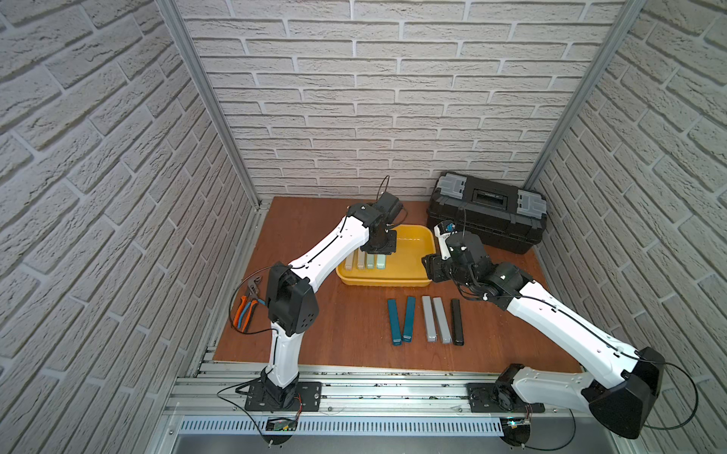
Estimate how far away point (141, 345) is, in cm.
65.3
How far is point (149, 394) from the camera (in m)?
0.685
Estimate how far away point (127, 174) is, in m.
0.602
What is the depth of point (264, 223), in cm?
118.3
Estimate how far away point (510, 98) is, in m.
0.914
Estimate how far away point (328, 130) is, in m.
1.007
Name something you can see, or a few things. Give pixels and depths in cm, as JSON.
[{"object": "black folding pruner", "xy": [456, 304], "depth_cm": 90.1}, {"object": "black plastic toolbox", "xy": [510, 218], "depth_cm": 95.7}, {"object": "aluminium base rail", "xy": [218, 398], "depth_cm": 67.9}]
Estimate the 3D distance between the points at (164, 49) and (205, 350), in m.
0.867
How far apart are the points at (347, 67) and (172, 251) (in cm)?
73.2
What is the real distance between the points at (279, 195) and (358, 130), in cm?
48.8
